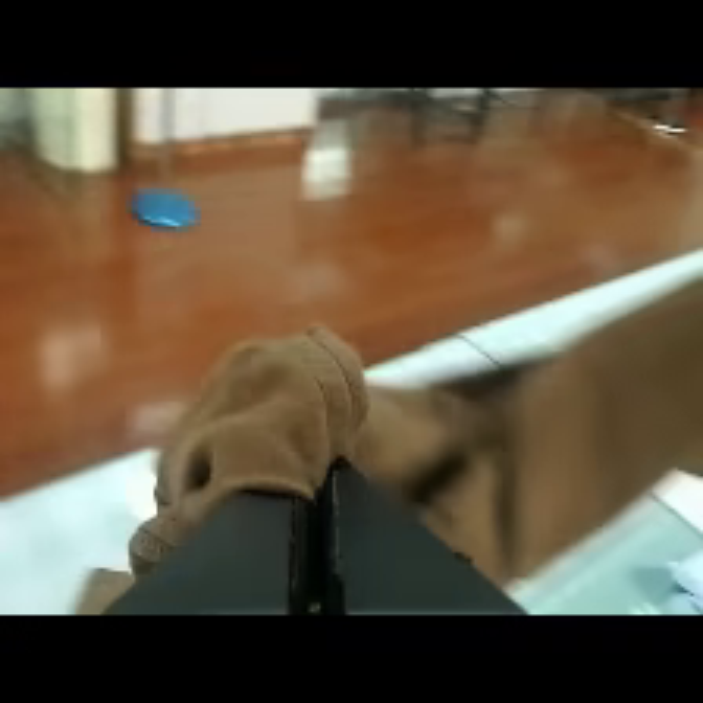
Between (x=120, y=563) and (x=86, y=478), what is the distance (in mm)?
118

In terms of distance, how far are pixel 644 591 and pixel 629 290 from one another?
2.352 feet

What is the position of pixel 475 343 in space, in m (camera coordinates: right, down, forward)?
(0.232, -0.031, 1.181)

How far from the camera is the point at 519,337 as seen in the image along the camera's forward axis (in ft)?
4.01

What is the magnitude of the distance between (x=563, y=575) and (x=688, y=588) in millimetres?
154

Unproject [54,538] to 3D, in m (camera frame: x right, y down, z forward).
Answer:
(-0.279, 0.179, 0.773)

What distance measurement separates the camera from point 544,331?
4.112ft

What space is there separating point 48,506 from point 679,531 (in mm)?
765

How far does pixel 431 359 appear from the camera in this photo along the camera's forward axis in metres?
1.13

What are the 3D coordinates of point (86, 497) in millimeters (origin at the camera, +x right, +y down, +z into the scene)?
(-262, 146, 818)

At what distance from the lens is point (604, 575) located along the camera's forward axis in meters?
0.88

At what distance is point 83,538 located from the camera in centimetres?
77.9

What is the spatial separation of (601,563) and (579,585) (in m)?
0.05

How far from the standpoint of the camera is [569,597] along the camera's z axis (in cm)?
84.8

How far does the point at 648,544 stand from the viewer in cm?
93.5

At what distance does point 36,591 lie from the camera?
2.385 feet

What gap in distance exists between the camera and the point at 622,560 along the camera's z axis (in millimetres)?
906
